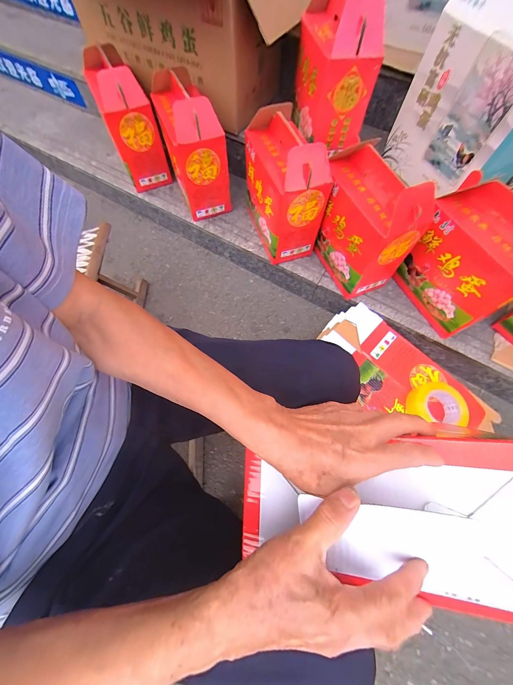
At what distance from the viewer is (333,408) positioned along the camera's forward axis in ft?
0.88

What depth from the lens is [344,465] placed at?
0.22 metres

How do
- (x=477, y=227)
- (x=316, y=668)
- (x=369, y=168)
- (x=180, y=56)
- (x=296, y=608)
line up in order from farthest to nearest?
(x=180, y=56), (x=369, y=168), (x=477, y=227), (x=316, y=668), (x=296, y=608)

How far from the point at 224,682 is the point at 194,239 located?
109.4 cm

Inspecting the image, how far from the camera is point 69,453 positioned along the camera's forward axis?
9.95 inches

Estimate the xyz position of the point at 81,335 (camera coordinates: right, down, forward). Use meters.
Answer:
(-0.169, -0.007, 0.250)

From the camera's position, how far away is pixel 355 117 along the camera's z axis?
2.523ft

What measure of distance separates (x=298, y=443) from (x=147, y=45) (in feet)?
4.03

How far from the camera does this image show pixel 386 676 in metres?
0.58

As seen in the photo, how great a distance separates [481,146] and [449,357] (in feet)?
1.75

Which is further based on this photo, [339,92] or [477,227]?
[339,92]

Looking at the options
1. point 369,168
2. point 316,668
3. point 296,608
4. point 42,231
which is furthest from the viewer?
point 369,168

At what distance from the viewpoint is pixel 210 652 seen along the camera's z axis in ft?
0.57

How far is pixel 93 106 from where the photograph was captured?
1.14 m

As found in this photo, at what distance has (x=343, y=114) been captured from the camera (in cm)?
74.5

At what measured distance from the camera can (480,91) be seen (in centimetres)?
56.1

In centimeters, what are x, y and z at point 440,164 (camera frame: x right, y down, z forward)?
(49.5, -47.9, 69.6)

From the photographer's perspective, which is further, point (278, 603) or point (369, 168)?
point (369, 168)

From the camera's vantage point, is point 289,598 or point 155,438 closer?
point 289,598

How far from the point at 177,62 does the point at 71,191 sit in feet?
3.04

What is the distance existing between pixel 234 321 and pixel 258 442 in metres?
0.70

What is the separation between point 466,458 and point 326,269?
69.9cm

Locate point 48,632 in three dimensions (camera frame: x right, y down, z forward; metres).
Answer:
(-0.153, 0.213, 0.190)
